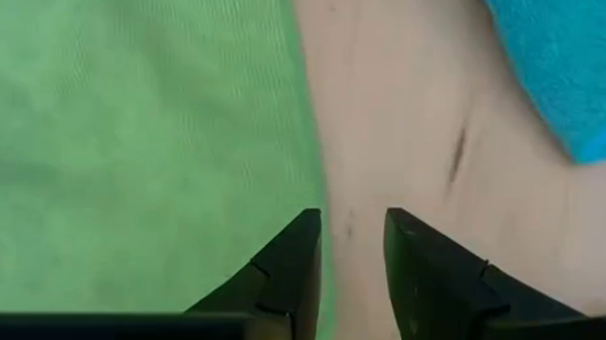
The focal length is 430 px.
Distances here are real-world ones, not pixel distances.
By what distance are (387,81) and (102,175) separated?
124mm

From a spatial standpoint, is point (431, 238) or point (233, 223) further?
point (233, 223)

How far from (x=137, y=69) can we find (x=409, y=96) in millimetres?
115

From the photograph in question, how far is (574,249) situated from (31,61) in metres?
0.23

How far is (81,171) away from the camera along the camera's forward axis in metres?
0.18

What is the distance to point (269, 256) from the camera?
77 mm

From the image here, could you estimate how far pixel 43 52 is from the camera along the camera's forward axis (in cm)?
18.6

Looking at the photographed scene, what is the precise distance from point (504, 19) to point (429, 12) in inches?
1.20

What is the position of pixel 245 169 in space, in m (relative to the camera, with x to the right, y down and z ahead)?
(-0.023, 0.000, 0.175)

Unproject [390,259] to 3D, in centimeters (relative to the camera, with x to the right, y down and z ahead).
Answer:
(2.0, 2.0, 9.7)

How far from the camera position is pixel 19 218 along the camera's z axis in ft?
0.58

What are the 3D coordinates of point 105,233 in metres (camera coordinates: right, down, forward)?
(-0.080, 0.025, 0.175)

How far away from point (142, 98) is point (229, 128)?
3.9 centimetres

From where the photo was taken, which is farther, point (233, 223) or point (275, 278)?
point (233, 223)

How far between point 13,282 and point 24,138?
59 mm

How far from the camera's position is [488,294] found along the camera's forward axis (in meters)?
0.06

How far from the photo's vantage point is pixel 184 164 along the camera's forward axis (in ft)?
0.58

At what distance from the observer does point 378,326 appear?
162mm

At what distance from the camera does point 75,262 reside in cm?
17.4

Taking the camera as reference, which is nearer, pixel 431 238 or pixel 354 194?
pixel 431 238

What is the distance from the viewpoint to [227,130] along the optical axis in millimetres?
177
